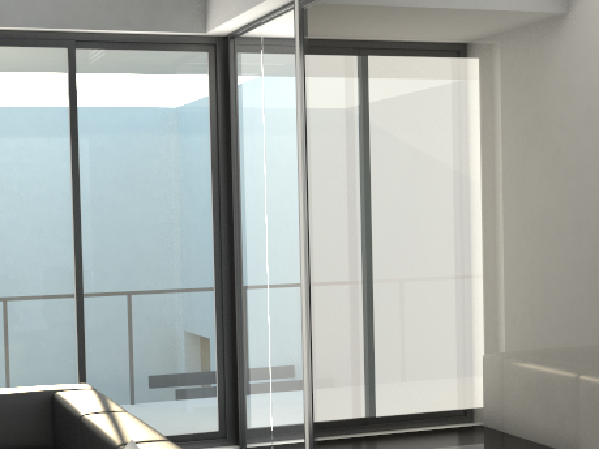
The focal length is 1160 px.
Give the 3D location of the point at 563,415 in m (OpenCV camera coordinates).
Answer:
(0.93, 0.68, 4.09)

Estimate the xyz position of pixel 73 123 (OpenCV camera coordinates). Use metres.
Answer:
(-1.42, -0.63, 7.26)

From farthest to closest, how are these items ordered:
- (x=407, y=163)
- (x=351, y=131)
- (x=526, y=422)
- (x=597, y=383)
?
(x=351, y=131), (x=407, y=163), (x=526, y=422), (x=597, y=383)

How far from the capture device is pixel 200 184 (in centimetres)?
758

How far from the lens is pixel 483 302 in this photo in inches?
181

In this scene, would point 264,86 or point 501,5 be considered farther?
point 264,86

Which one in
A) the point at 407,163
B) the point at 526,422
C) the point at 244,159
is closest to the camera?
the point at 526,422

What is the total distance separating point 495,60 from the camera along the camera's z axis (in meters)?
4.47

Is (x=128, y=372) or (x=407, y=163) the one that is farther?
(x=128, y=372)

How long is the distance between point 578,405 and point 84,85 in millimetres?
4313

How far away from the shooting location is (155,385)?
7474 mm

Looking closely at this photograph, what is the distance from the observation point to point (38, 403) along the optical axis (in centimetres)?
577

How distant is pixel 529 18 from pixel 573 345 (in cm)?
119

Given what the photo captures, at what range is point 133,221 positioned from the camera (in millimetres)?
7424

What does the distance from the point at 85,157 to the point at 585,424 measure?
13.9 feet

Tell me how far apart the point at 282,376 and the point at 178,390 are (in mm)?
1033

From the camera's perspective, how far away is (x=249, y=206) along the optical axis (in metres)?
7.26

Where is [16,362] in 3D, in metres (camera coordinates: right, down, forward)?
(-1.76, 0.86, 7.13)

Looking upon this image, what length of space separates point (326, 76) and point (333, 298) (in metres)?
1.15

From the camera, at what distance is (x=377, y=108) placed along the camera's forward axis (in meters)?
5.45

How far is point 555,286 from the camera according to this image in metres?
4.12

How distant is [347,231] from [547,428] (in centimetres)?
189
